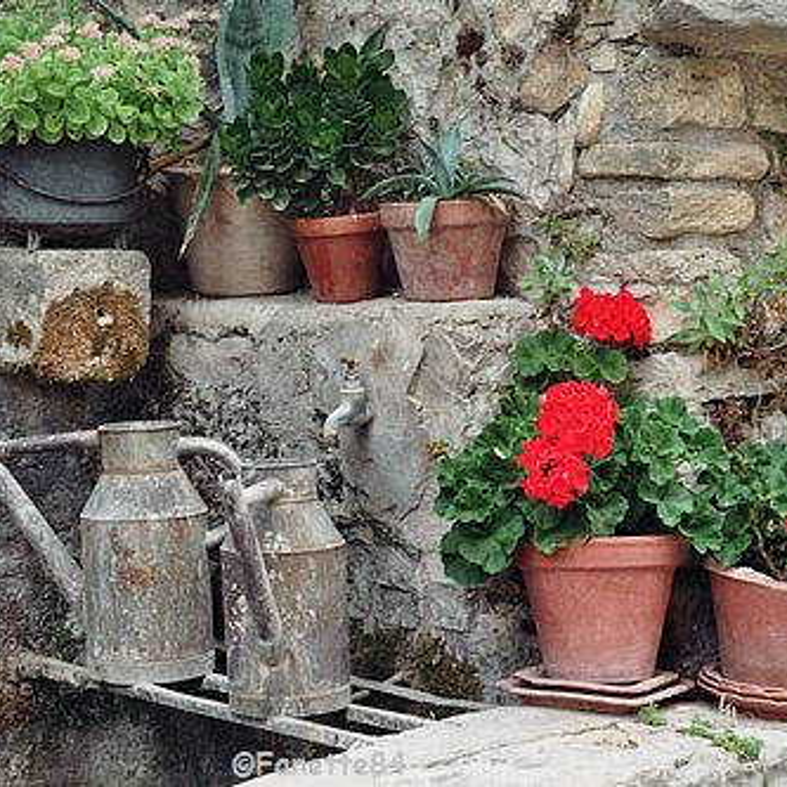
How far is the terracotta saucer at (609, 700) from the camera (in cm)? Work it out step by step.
Edge pixels: (503, 689), (692, 689)
Real size ≈ 30.5 cm
Apparent size = 692 - 503 = 189 px
Focal length ≈ 1670 px
Depth = focal length × real size / apparent size = 1670 × 30.5 / 189 = 269.5 cm
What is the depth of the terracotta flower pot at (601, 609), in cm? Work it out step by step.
Edge pixels: (518, 558), (685, 558)
Real size ≈ 26.9 cm
Apparent size = 685 - 518 = 167 px
Depth = focal length × real size / apparent size = 1670 × 26.9 / 167 = 269.0 cm
